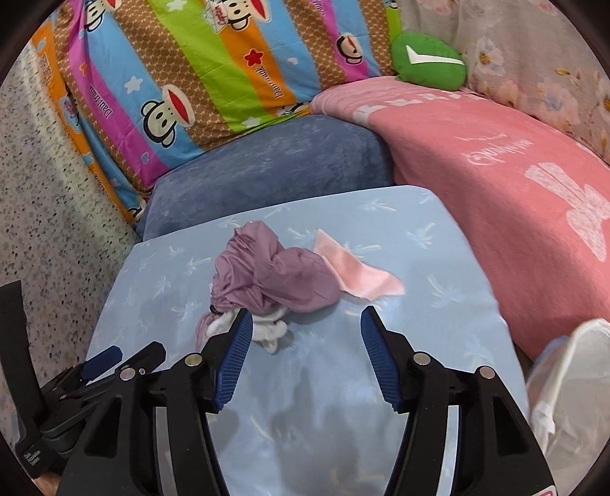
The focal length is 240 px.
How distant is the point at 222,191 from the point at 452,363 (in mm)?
560

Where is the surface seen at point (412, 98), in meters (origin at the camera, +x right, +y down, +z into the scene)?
(0.342, -0.513, 0.583)

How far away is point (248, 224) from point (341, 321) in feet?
0.462

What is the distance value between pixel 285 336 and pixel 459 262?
22.7 cm

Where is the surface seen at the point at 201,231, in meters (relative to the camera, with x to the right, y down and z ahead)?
(-0.202, -0.049, 0.422)

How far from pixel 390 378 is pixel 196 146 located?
91.1 cm

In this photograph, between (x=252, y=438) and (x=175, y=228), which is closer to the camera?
(x=252, y=438)

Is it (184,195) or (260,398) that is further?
(184,195)

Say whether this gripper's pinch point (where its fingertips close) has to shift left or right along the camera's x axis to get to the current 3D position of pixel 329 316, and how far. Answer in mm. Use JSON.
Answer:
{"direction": "right", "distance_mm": 23}

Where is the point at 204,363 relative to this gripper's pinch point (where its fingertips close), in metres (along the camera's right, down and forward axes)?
(-0.038, 0.002, -0.055)

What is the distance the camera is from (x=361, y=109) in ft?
1.952

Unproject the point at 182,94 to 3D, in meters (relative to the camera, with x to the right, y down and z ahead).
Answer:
(-0.419, -0.544, 0.571)

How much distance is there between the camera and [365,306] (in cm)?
24.7

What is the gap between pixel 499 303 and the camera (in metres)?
0.330

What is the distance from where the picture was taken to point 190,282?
0.334 meters

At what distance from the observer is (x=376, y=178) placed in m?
0.641

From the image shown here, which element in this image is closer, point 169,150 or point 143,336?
point 143,336

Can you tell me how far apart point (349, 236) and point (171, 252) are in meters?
0.332

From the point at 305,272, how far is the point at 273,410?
0.140m

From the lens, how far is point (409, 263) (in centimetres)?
26.8

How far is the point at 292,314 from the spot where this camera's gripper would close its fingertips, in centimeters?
13.5

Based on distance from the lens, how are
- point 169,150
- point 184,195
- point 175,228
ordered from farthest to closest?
1. point 169,150
2. point 184,195
3. point 175,228

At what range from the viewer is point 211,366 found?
7.5cm

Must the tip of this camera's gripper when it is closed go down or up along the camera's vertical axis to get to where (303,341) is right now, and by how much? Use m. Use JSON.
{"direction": "down", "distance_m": 0.052}

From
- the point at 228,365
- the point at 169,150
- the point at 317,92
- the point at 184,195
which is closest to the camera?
the point at 228,365

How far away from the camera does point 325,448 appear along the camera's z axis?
15.8 centimetres

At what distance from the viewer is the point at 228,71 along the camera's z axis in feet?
1.884
